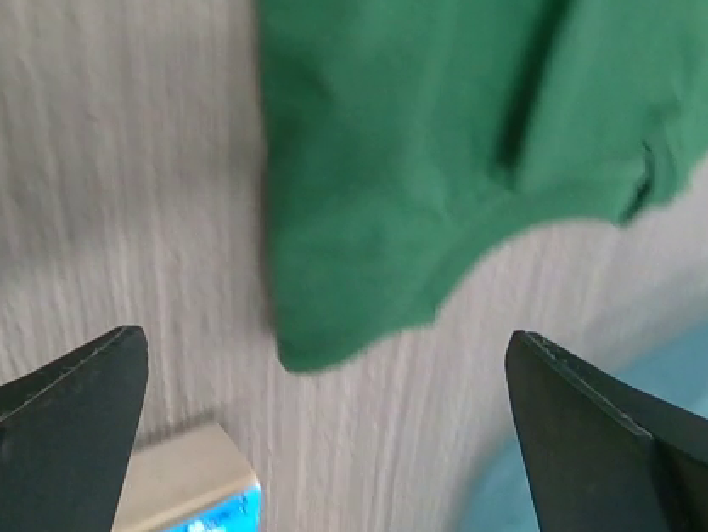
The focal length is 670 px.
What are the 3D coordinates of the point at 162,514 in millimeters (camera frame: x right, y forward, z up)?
(-59, 203, -77)

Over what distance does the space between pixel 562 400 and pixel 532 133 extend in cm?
14.2

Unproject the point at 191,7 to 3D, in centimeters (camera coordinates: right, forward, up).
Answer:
(-4.1, 16.5, 6.5)

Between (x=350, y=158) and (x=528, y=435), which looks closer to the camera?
(x=528, y=435)

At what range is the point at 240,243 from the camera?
20.8cm

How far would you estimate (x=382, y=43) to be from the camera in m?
0.19

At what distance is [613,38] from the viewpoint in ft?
0.82

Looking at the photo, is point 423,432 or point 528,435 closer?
point 528,435

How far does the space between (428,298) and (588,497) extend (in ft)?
0.54

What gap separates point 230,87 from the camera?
182 millimetres

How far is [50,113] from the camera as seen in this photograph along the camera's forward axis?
157mm

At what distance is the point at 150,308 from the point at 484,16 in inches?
5.50

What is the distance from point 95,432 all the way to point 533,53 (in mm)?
188

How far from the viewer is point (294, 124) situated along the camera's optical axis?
0.19m

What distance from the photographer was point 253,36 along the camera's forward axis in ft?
0.59

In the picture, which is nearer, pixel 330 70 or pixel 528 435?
pixel 528 435

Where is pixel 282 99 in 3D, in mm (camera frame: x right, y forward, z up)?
(-20, 186, 47)

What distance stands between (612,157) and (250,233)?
0.540 feet

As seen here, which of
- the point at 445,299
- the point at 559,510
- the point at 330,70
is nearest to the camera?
the point at 559,510

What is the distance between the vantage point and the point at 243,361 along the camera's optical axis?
233mm

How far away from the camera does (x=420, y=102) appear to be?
0.21 metres

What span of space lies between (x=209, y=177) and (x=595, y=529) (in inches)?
5.34

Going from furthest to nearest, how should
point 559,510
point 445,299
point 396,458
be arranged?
point 396,458 > point 445,299 > point 559,510
